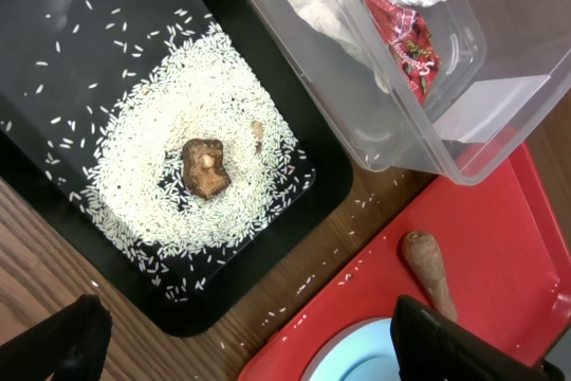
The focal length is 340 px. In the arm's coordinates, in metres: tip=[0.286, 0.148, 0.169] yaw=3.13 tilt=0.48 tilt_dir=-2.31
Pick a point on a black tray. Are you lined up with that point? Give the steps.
Black tray: at (185, 318)
Where the gripper would land: (173, 212)
Offset right in the picture: about 0.007 m
Offset up in the picture: about -0.080 m
Picture right, in the arm's axes = (cos(yaw), sin(yaw)) = (cos(3.13), sin(3.13)) = (-1.000, 0.012)
Picture up, in the arm's axes = (-sin(yaw), cos(yaw)) = (-0.012, -1.000)
Move = offset right * picture right + offset up * picture up = 0.007 * (-1.000, 0.012) + (-0.080) * (-0.012, -1.000) = (-0.006, 0.080) m
Target = tip + move = (0.286, 0.148) + (-0.006, 0.080) = (0.280, 0.228) m
Distance to move = sqrt((-0.006)^2 + 0.080^2) = 0.080 m
Lined up (within 0.02 m)? 0.080 >= 0.02, so no
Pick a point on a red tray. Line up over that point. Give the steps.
Red tray: at (489, 220)
Where the gripper would land: (173, 212)
Offset right in the picture: about 0.352 m
Offset up in the picture: about -0.025 m
Picture right, in the arm's axes = (cos(yaw), sin(yaw)) = (cos(3.13), sin(3.13)) = (-1.000, 0.012)
Picture up, in the arm's axes = (-sin(yaw), cos(yaw)) = (-0.012, -1.000)
Move = offset right * picture right + offset up * picture up = 0.352 * (-1.000, 0.012) + (-0.025) * (-0.012, -1.000) = (-0.352, 0.029) m
Target = tip + move = (0.286, 0.148) + (-0.352, 0.029) = (-0.066, 0.177) m
Distance to move = sqrt((-0.352)^2 + 0.029^2) = 0.353 m
Lined up to begin with (within 0.02 m)? 0.353 >= 0.02, so no
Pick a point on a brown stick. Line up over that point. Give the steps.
Brown stick: at (421, 250)
Where the gripper would land: (173, 212)
Offset right in the picture: about 0.224 m
Offset up in the picture: about -0.041 m
Picture right, in the arm's axes = (cos(yaw), sin(yaw)) = (cos(3.13), sin(3.13)) = (-1.000, 0.012)
Picture up, in the arm's axes = (-sin(yaw), cos(yaw)) = (-0.012, -1.000)
Move = offset right * picture right + offset up * picture up = 0.224 * (-1.000, 0.012) + (-0.041) * (-0.012, -1.000) = (-0.224, 0.044) m
Target = tip + move = (0.286, 0.148) + (-0.224, 0.044) = (0.062, 0.192) m
Distance to move = sqrt((-0.224)^2 + 0.044^2) = 0.228 m
Lined up to begin with (within 0.02 m)? 0.228 >= 0.02, so no
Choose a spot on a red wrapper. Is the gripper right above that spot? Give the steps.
Red wrapper: at (400, 22)
Where the gripper would land: (173, 212)
Offset right in the picture: about 0.178 m
Offset up in the picture: about 0.153 m
Picture right, in the arm's axes = (cos(yaw), sin(yaw)) = (cos(3.13), sin(3.13)) = (-1.000, 0.012)
Picture up, in the arm's axes = (-sin(yaw), cos(yaw)) = (-0.012, -1.000)
Move = offset right * picture right + offset up * picture up = 0.178 * (-1.000, 0.012) + 0.153 * (-0.012, -1.000) = (-0.180, -0.151) m
Target = tip + move = (0.286, 0.148) + (-0.180, -0.151) = (0.106, -0.003) m
Distance to move = sqrt((-0.180)^2 + (-0.151)^2) = 0.235 m
Lined up (within 0.02 m)? 0.235 >= 0.02, so no
